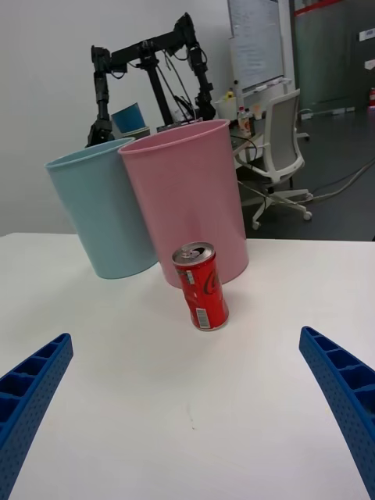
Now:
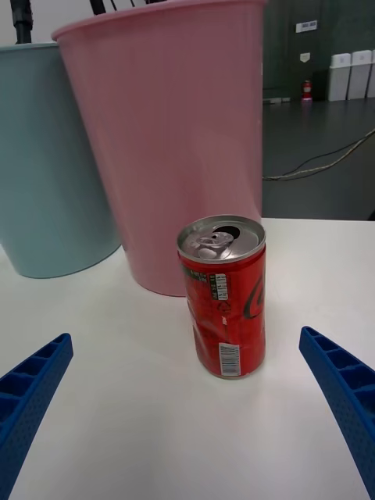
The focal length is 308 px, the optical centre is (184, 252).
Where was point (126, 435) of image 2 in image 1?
[148, 353]
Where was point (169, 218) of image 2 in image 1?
[179, 242]
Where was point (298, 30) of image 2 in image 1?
[361, 39]
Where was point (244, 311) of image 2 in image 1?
[204, 290]
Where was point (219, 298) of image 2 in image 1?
[190, 282]
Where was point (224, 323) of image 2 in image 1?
[195, 296]
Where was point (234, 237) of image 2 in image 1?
[200, 253]
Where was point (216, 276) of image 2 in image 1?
[187, 271]
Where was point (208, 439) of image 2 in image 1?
[187, 355]
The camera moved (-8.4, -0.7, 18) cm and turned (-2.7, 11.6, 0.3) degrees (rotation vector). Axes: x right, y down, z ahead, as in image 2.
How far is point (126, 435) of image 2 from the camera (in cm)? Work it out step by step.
In image 1: (148, 353)
Lens distortion: small
Corrected for the turn = (148, 353) rotated by (2.7, -11.6, -0.3) degrees = (84, 342)
Disparity in y = 342 − 435 = -93 px
Pixels from centre = 342 − 252 = 90 px
Depth = (focal length × move down − pixels from centre × move ahead) ÷ disparity = (308 × (-0.7) − 90 × 18) ÷ (-93) = (-215.6 − 1620) ÷ (-93) = -1835.6 ÷ (-93) = 19.7 cm
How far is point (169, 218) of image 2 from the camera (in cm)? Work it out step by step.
In image 1: (179, 242)
Lens distortion: small
Corrected for the turn = (179, 242) rotated by (2.7, -11.6, -0.3) degrees = (115, 227)
Disparity in x = 115 − 169 = -54 px
Pixels from centre = 115 − 184 = -69 px
Depth = (focal length × move right − pixels from centre × move ahead) ÷ disparity = (308 × (-8.4) − (-69) × 18) ÷ (-54) = (-2587.2 − (-1242)) ÷ (-54) = -1345.2 ÷ (-54) = 24.9 cm
